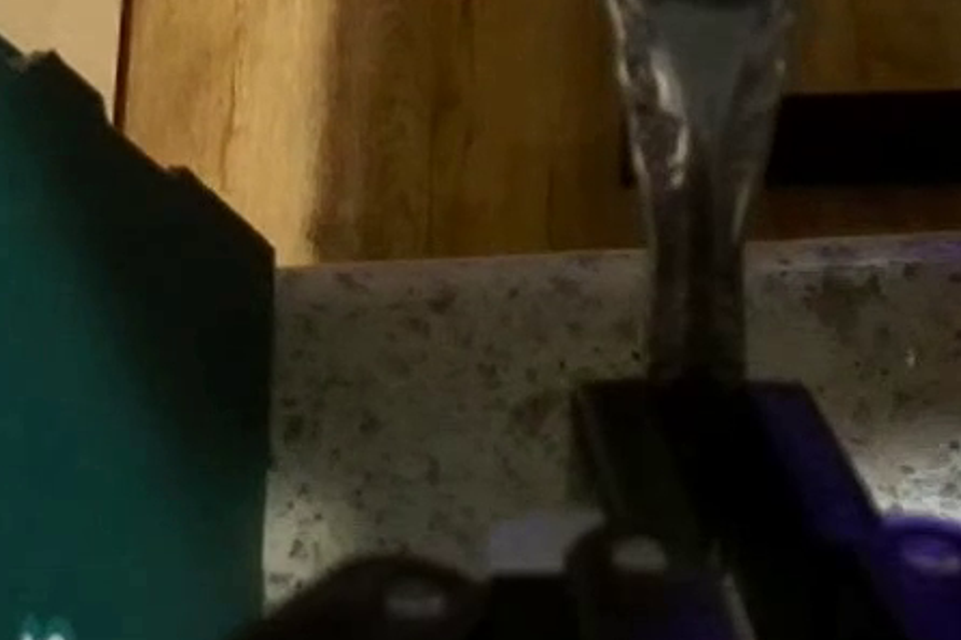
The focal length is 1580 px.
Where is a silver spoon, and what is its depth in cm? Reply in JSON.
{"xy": [703, 42], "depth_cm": 16.8}
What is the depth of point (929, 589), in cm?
12.4
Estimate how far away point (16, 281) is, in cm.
27.5
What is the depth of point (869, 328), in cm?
37.4
